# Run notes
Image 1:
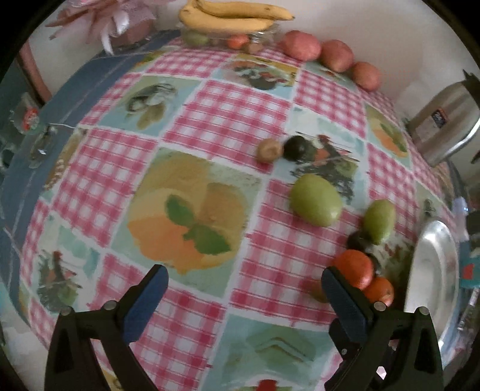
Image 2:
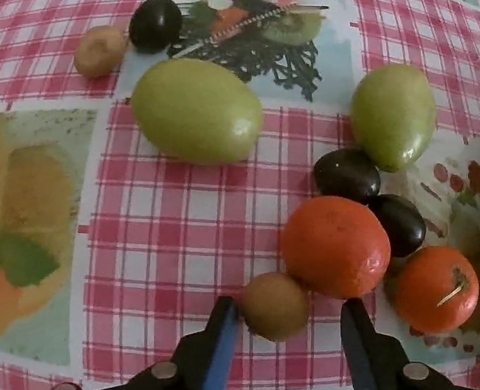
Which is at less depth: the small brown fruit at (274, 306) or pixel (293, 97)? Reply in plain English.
The small brown fruit at (274, 306), I think.
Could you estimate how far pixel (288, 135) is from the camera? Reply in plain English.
Roughly 0.154 m from the viewpoint.
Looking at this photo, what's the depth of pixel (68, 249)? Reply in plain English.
Close to 0.133 m.
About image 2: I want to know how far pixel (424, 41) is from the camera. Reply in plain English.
Close to 0.178 m.
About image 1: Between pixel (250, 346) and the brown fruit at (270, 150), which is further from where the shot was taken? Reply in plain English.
The brown fruit at (270, 150) lies farther out.
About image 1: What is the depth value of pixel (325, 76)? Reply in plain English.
0.258 m.
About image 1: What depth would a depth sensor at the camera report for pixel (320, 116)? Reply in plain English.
I'd estimate 0.215 m.
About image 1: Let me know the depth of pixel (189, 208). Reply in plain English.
I'd say 0.161 m.
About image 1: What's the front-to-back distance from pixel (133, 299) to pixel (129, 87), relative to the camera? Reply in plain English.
Depth difference is 0.133 m.
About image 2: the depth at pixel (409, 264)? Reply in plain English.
0.123 m, roughly.
